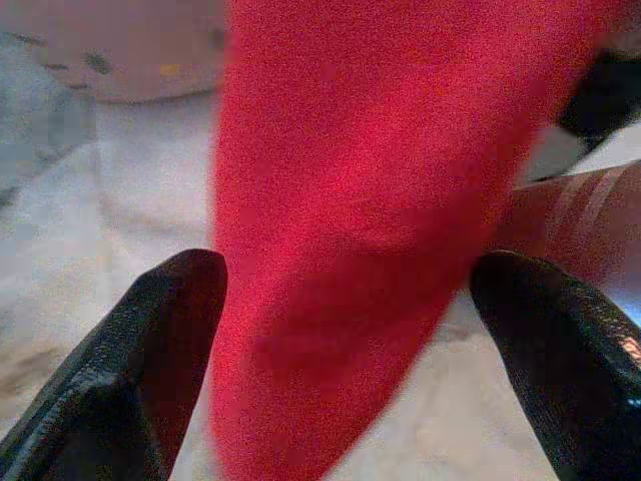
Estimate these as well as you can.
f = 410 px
Input: Taking 5 inches as the threshold, is point (380, 194) beyond it from the camera? (Y/N)
Output: N
Input: Point (378, 452) is how far from the camera?
Output: ~24.6 inches
Input: How far back from the lens is point (293, 134)?
Output: ~3.7 inches
Input: How far off is point (164, 225) from whoever took this picture?
Output: ~28.0 inches
Input: Which is closest to the camera between point (87, 190) and point (548, 322)?
Output: point (548, 322)
